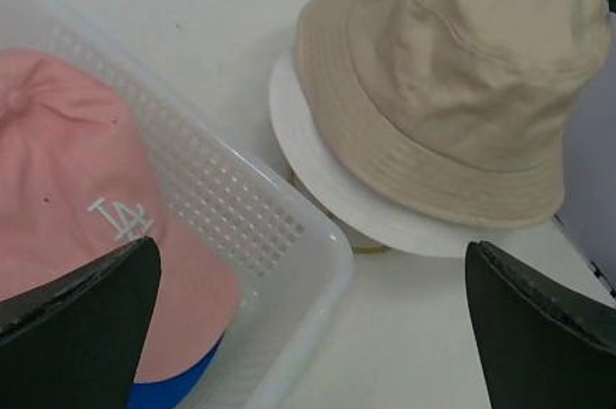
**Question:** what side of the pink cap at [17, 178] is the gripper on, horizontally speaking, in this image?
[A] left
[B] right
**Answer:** [B] right

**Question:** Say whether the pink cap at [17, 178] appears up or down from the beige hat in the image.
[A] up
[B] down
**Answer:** [B] down

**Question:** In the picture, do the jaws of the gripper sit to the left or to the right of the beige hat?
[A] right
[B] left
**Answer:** [B] left

